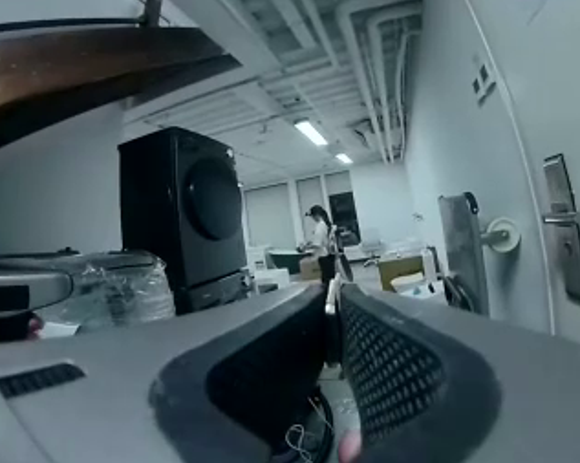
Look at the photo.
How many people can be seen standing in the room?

One person can be seen standing in the room.

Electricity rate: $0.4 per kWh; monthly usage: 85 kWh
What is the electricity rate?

$0.4 per kWh

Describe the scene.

This is a wide-angle view over a gripper's dark jaws into a room with white walls and exposed ceiling pipes. A tall black appliance with a round door stands on the left, and a door with a metal handle is on the right. Someone stands among cluttered tables near the windows at the back.

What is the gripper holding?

The gripper doesn't appear to be holding anything.

If I'm looking through this camera, how far away is point (154,96), in feet? Just the number.

7.2

